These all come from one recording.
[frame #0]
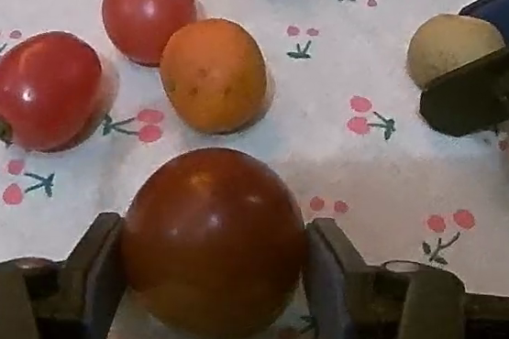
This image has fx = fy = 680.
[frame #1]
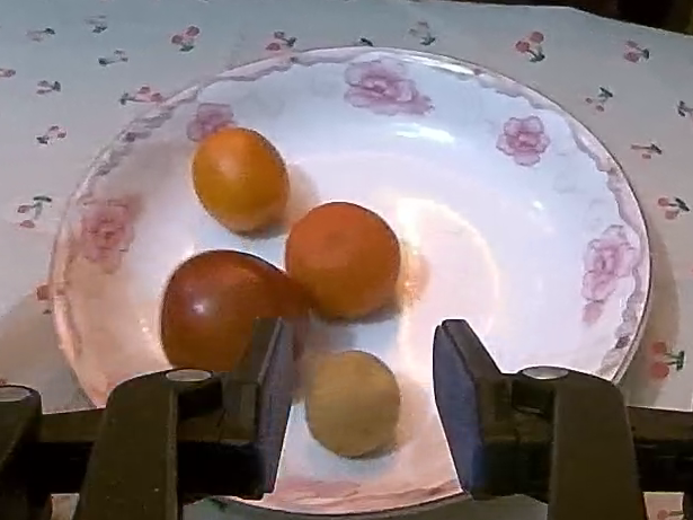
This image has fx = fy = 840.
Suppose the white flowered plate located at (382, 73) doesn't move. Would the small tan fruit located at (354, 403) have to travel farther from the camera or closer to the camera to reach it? farther
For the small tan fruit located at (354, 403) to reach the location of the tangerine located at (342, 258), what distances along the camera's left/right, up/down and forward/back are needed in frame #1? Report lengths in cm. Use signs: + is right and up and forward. (-0.4, 3.4, 3.3)
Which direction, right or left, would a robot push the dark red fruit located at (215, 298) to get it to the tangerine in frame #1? right
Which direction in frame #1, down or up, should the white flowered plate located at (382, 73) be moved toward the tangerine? down
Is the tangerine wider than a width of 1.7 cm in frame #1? Yes.
